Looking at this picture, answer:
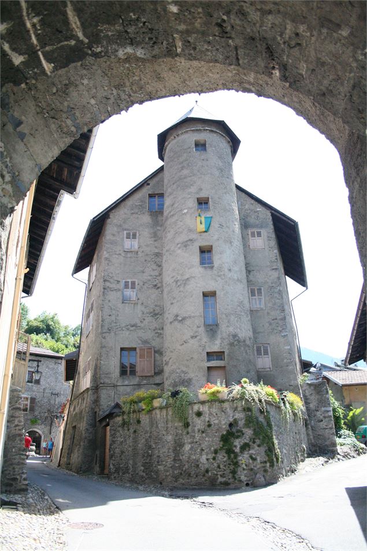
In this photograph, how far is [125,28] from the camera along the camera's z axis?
3217mm

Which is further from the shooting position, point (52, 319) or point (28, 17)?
point (52, 319)

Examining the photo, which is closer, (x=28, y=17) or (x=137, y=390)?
(x=28, y=17)

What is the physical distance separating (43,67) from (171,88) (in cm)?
112

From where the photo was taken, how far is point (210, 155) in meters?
22.8

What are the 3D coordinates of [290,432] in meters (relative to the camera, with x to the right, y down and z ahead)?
(4.03, 5.86, 16.53)

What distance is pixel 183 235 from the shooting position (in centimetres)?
2130

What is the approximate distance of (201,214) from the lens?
70.5 ft

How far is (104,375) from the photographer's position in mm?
20609

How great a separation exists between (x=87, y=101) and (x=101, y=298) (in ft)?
61.4

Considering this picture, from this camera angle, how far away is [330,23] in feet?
9.10

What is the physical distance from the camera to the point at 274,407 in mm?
15000

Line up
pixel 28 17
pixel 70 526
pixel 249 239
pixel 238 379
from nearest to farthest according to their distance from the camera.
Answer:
pixel 28 17, pixel 70 526, pixel 238 379, pixel 249 239

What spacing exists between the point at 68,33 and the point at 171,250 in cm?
1828

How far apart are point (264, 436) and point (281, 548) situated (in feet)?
25.7

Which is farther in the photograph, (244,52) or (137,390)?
(137,390)

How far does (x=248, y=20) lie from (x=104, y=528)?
7.59 metres

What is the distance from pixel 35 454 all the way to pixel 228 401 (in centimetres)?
3335

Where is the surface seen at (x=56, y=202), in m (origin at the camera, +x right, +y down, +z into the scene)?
(-2.97, -1.70, 10.31)

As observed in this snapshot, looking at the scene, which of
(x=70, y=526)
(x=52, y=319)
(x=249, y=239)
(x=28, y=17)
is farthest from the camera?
(x=52, y=319)

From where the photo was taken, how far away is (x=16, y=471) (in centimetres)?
1060

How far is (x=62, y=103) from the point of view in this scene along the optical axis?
11.8 ft

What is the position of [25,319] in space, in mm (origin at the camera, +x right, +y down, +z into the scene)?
(-24910, 6955, 69375)
